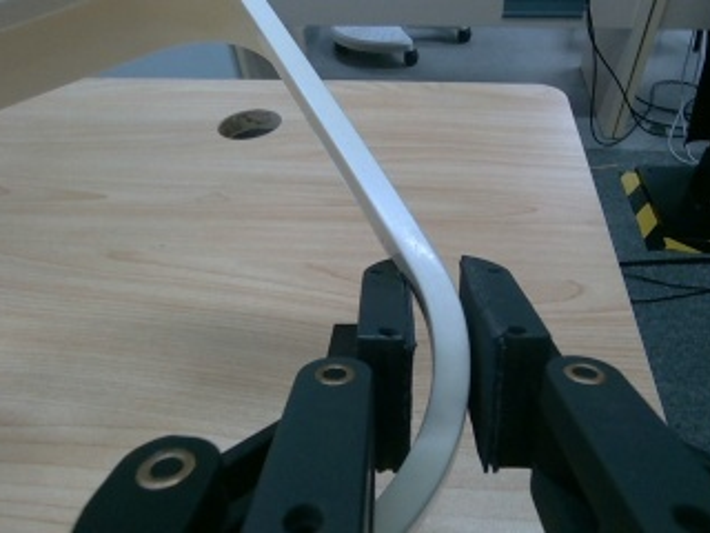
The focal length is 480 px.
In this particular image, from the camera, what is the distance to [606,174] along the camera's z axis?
131.8 centimetres

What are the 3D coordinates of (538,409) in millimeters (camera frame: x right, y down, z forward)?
(29, 23, 74)

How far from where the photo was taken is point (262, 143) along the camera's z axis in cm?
36.1

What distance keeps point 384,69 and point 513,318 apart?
1951 mm

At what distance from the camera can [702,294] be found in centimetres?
96.6

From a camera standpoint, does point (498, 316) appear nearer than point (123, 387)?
Yes

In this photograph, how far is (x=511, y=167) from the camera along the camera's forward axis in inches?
12.22

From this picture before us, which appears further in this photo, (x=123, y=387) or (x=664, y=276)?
(x=664, y=276)

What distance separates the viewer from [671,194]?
115.8 cm

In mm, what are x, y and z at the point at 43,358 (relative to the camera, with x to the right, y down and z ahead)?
(-143, 42, 232)

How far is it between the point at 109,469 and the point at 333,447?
0.559 feet

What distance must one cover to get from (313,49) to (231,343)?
2075 mm

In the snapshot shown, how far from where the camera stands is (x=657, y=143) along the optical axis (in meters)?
1.39

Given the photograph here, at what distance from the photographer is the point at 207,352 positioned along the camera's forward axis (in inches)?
8.89

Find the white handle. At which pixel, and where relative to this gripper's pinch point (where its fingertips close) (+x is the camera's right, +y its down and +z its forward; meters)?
(367,176), offset (-0.014, -0.027, -0.002)

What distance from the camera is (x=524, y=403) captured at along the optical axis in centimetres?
7.5

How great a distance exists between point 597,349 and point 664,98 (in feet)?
5.79

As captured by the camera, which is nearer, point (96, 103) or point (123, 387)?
point (123, 387)
